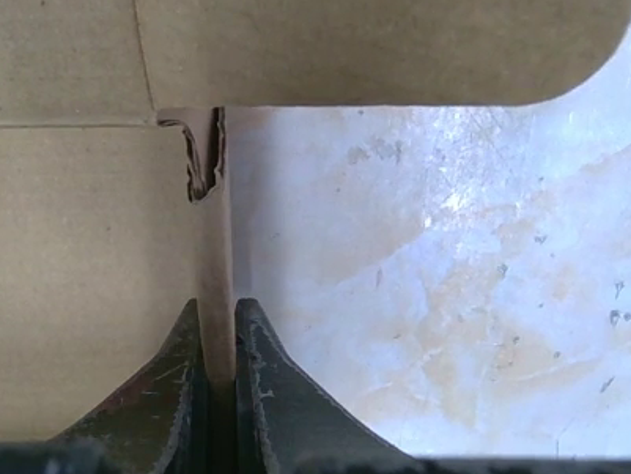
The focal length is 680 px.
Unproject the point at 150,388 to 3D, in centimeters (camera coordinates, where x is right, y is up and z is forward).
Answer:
(-2.3, -2.1, 9.3)

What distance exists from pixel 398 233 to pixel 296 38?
4.8 centimetres

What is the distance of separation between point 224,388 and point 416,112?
7.1cm

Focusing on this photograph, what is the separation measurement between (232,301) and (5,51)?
0.234ft

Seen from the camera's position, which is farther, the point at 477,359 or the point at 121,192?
the point at 477,359

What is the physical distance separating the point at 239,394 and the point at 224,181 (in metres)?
0.057

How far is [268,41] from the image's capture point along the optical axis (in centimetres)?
13.1

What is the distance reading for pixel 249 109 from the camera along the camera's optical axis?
5.53 inches

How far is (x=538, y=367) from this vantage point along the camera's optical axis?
0.166 m

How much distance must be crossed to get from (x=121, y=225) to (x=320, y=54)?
56 mm

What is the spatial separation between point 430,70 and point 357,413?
8.4cm

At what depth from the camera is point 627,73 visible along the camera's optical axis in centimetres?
14.2

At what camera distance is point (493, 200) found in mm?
151

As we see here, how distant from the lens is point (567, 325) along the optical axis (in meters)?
0.163

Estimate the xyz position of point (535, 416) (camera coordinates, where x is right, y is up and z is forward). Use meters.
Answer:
(0.053, -0.043, 0.172)

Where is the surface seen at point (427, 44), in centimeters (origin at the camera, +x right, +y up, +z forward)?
(2.1, 3.7, 13.4)

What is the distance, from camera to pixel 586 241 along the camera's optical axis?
0.155 meters

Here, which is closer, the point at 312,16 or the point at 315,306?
the point at 312,16

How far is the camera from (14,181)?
0.139m

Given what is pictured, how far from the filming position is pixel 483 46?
0.135m

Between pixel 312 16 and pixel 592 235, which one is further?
pixel 592 235
